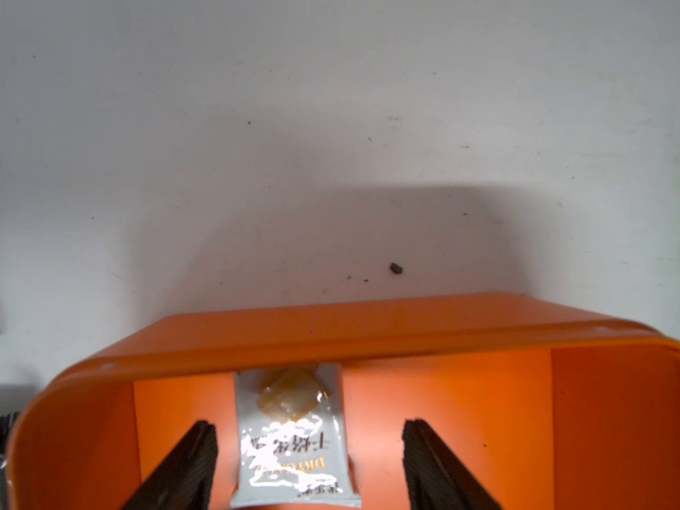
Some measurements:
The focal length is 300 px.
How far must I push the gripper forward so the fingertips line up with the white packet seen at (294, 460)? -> The gripper's remaining advance to be level with the white packet seen at (294, 460) is 1.2 centimetres.
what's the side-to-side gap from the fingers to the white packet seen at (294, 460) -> I need to move sideways to line up with the white packet seen at (294, 460), and the move is 0.7 centimetres left.
